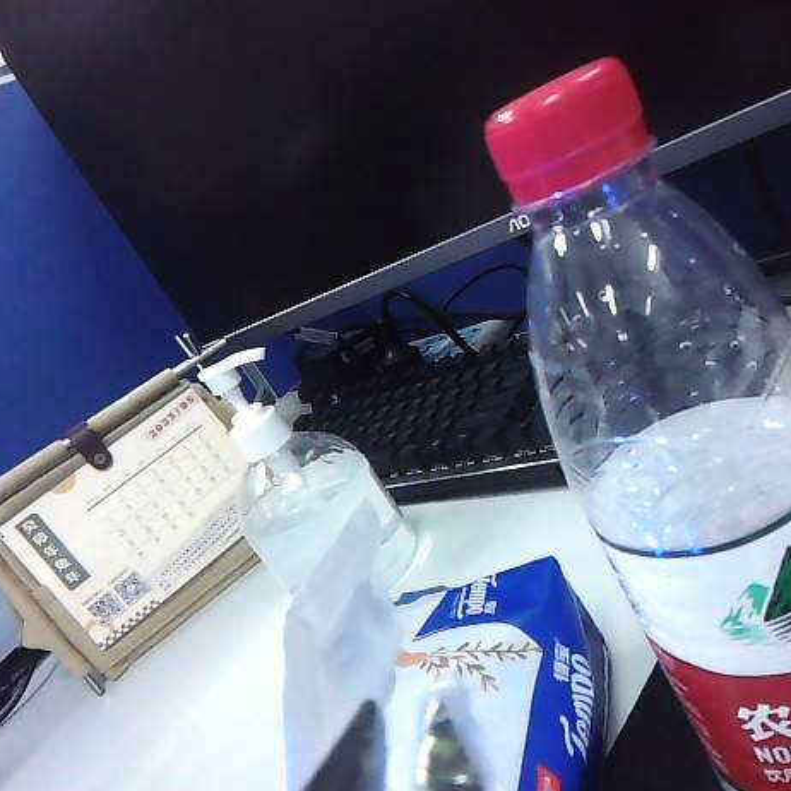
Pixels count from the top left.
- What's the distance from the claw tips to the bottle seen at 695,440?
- Close to 91 millimetres.
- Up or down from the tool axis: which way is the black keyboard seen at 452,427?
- You'd move down.
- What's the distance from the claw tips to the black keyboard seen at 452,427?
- Close to 437 millimetres.
